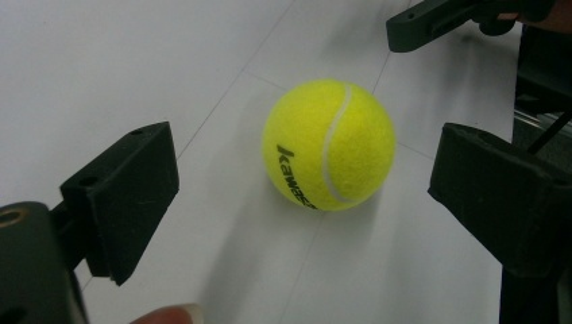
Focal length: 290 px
Is the tennis ball's width under 50 mm? Answer yes or no. Answer: No.
Along the viewing direction, how far away is the tennis ball, in mm? Answer in a sentence. Answer: I'd say 124 mm.
